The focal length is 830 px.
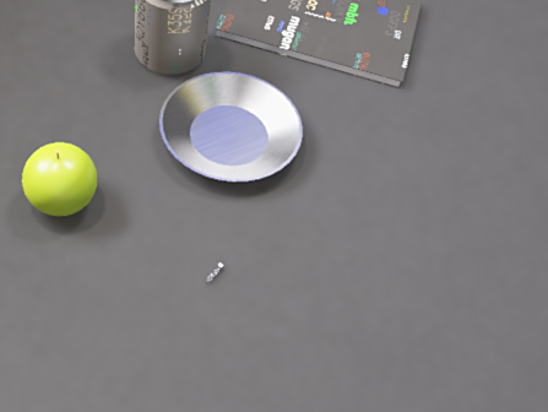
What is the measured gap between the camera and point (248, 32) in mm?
937

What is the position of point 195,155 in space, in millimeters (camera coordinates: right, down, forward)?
(-79, -51, 828)

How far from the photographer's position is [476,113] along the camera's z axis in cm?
92.9

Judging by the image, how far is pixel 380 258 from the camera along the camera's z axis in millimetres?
799

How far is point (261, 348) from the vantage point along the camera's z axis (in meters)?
0.726

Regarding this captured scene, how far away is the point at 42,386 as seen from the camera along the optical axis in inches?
26.62

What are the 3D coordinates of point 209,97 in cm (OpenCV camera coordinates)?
(-6.9, -11.6, 87.4)

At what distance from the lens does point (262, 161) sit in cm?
83.5

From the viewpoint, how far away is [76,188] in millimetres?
733

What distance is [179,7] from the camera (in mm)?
815

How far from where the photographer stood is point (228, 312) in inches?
29.19
